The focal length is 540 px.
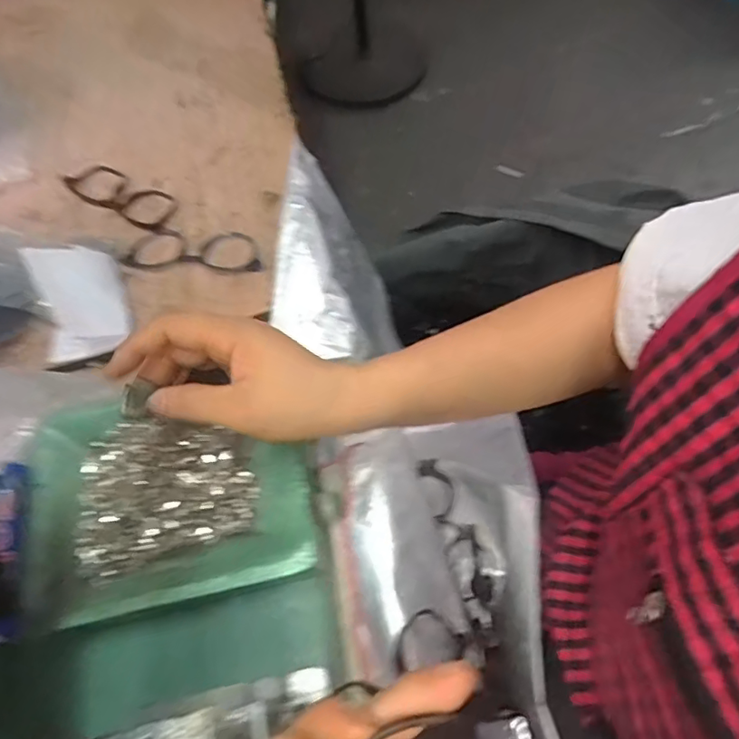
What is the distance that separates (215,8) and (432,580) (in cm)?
115.8

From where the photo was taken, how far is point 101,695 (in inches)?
13.72

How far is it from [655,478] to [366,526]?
226 millimetres

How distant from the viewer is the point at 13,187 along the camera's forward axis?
0.705 metres

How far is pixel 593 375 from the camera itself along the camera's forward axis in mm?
389

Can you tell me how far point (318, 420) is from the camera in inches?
12.93

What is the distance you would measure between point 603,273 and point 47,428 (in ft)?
1.405

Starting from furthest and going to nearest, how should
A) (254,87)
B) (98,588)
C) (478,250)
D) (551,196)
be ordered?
(551,196)
(478,250)
(254,87)
(98,588)

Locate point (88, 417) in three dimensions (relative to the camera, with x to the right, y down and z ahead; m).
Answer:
(-0.220, 0.038, 0.425)

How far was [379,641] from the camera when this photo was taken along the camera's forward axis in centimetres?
39.9

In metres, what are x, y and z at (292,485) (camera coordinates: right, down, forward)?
(-0.054, 0.081, 0.381)

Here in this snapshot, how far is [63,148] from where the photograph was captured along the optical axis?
0.758 meters

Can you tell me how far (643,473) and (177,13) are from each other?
1.190 m

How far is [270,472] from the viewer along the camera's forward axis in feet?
1.288

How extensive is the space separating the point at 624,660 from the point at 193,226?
58.1 centimetres

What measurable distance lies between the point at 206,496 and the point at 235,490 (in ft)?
0.068

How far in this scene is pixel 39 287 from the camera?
1.592 ft

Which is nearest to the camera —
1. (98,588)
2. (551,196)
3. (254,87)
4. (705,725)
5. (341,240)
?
(705,725)

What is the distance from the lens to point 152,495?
39.3 cm

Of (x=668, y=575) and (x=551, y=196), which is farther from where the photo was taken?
(x=551, y=196)

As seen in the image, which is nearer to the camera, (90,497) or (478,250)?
(90,497)

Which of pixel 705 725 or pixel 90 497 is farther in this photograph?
pixel 90 497

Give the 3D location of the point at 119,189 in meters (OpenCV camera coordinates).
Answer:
(-0.315, -0.227, 0.687)
